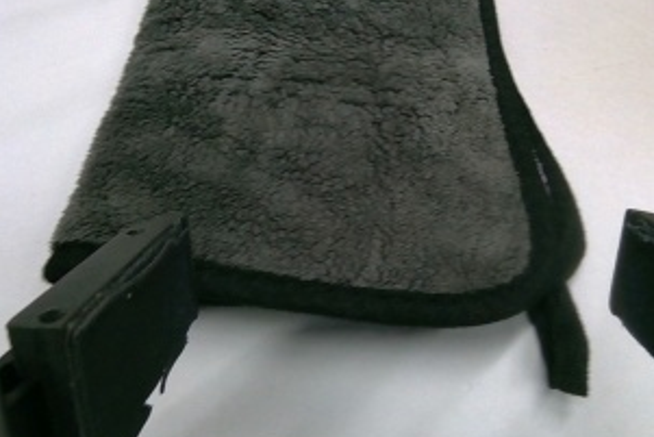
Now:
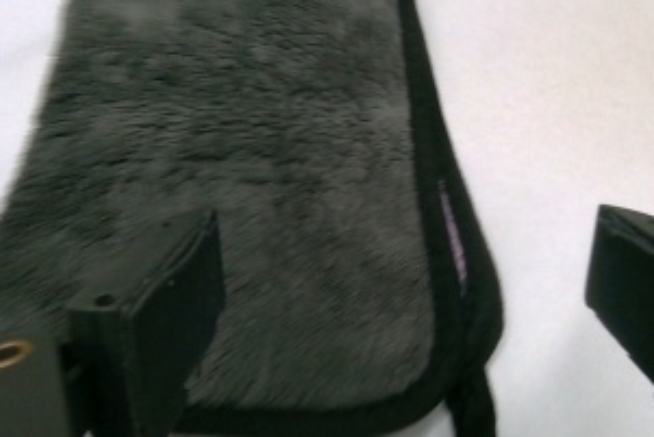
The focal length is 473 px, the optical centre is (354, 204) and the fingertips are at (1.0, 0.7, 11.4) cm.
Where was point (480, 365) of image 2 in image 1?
[564, 279]
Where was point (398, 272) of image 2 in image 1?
[493, 187]
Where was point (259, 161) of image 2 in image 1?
[357, 87]
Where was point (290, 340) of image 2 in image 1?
[397, 234]
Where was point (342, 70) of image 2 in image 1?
[427, 24]
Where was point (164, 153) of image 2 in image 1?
[266, 73]
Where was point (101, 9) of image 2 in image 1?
out of view
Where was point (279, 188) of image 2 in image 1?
[378, 110]
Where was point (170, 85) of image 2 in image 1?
[270, 20]
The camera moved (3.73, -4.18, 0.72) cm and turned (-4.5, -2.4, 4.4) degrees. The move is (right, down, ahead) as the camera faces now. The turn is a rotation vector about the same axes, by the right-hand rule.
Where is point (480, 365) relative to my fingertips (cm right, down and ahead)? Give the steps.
Match in image 1: (564, 279)
Lens distortion: small
Corrected for the turn = (564, 279) rotated by (4.5, 2.4, -4.4) degrees = (590, 225)
Parallax in y = 225 - 365 = -140 px
Pixels from centre = 225 - 204 = 21 px
Depth = (focal length * move down - pixels from centre * move ahead) / parallax = (473 * (-4.18) - 21 * 0.72) / (-140) = (-1977.14 - 15.12) / (-140) = -1992.26 / (-140) = 14.2 cm
Right of the camera = (x - centre x) * depth / focal length = (480 - 354) * 14.2 / 473 = 3.8 cm
Down from the camera = (y - centre y) * depth / focal length = (365 - 204) * 14.2 / 473 = 4.8 cm
Offset = (right, down, depth) - fingertips = (3.8, 4.8, 14.2) - (1.0, 0.7, 11.4) = (2.8, 4.1, 2.8) cm
Between the fingers? no
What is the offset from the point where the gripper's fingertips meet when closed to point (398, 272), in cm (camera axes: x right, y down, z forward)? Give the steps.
Match in image 1: (493, 187)
Lens distortion: small
Corrected for the turn = (493, 187) rotated by (4.5, 2.4, -4.4) degrees = (513, 138)
Parallax in y = 138 - 272 = -134 px
Pixels from centre = 138 - 204 = -66 px
Depth = (focal length * move down - pixels from centre * move ahead) / parallax = (473 * (-4.18) - (-66) * 0.72) / (-134) = (-1977.14 - (-47.52)) / (-134) = -1929.62 / (-134) = 14.4 cm
Right of the camera = (x - centre x) * depth / focal length = (398 - 354) * 14.4 / 473 = 1.3 cm
Down from the camera = (y - centre y) * depth / focal length = (272 - 204) * 14.4 / 473 = 2.1 cm
Offset = (right, down, depth) - fingertips = (1.3, 2.1, 14.4) - (1.0, 0.7, 11.4) = (0.3, 1.4, 3.0) cm
Between the fingers? no
